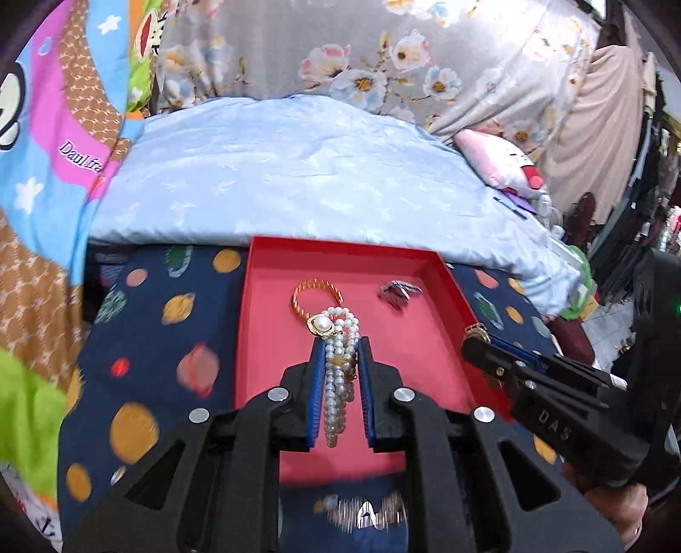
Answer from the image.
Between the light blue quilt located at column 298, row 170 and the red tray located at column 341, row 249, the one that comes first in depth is the red tray.
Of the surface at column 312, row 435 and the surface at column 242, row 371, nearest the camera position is the surface at column 312, row 435.
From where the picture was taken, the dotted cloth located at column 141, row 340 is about 0.204 m away.
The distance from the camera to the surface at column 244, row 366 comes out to 0.205 m.
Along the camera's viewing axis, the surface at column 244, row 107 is 0.716 m out.
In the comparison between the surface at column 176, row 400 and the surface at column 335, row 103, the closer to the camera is the surface at column 176, row 400.
